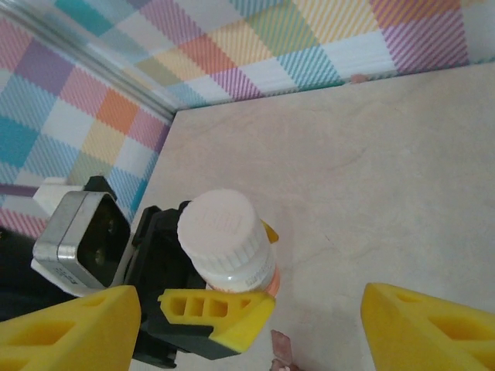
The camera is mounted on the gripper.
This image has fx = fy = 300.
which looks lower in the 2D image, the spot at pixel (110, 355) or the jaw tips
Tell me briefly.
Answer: In the 2D image, the spot at pixel (110, 355) appears lower than the jaw tips.
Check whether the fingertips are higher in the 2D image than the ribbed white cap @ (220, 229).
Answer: No.
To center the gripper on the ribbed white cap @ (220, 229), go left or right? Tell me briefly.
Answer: Left, no doubt.
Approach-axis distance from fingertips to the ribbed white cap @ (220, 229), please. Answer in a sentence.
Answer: I'd say 5.3 centimeters.
